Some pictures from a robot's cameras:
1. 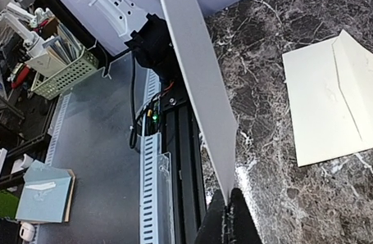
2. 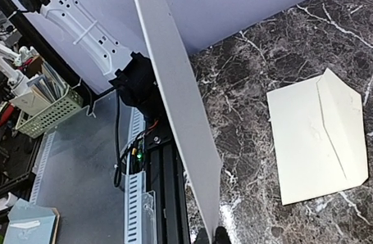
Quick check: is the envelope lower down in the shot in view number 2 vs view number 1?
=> yes
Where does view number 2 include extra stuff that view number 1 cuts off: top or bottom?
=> top
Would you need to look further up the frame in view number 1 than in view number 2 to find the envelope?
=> yes
